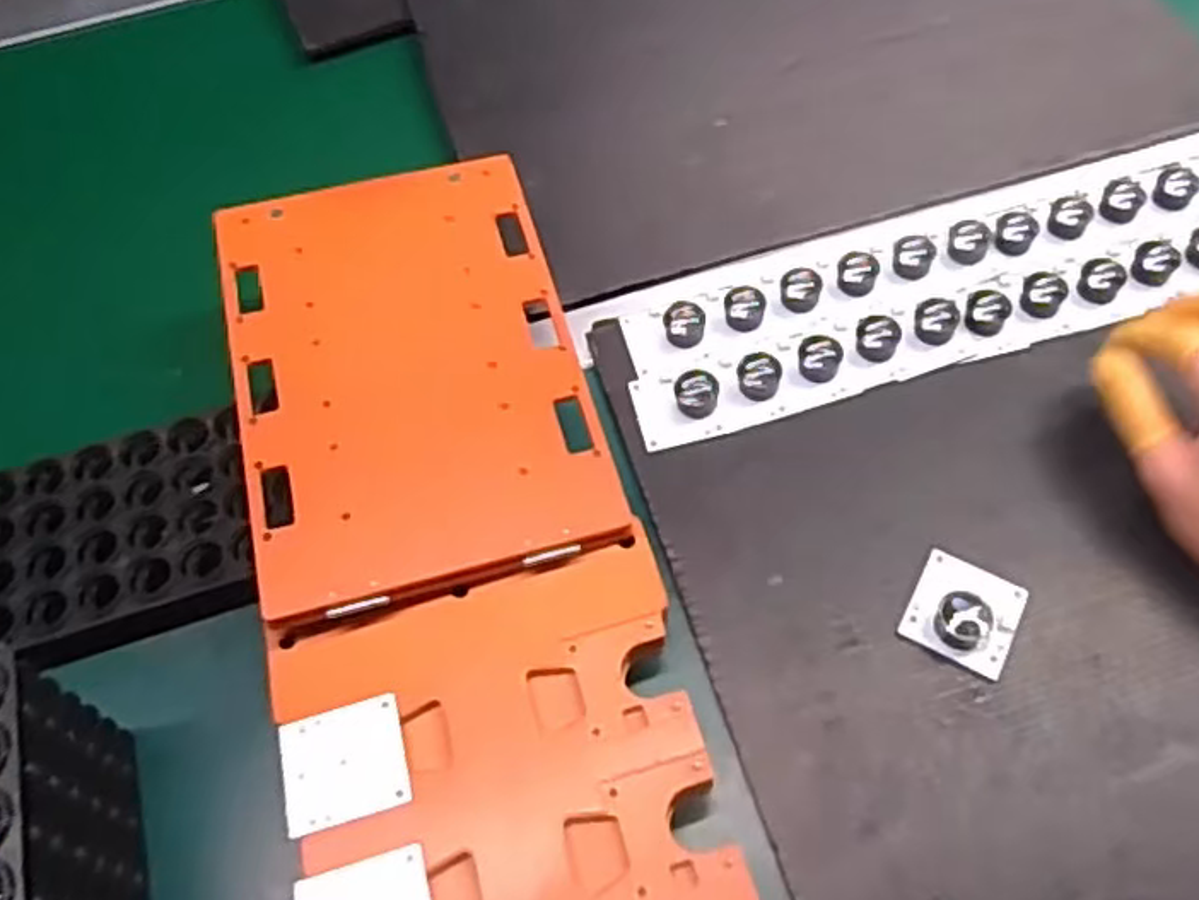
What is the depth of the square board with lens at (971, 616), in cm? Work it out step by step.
Edge pixels: (912, 591), (1015, 639)
Real size ≈ 5.0 cm
Size in the image = sqrt((1015 - 912)^2 + (639 - 591)^2) = 114 px
Focal length ≈ 1010 px
Distance from the camera = focal length * real size / size in the image = 1010 * 5.0 / 114 = 44.3 cm
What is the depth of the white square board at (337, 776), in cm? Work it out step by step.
Edge pixels: (282, 786), (405, 748)
Real size ≈ 5.1 cm
Size in the image = sqrt((405 - 282)^2 + (786 - 748)^2) = 129 px
Distance from the camera = focal length * real size / size in the image = 1010 * 5.1 / 129 = 39.9 cm
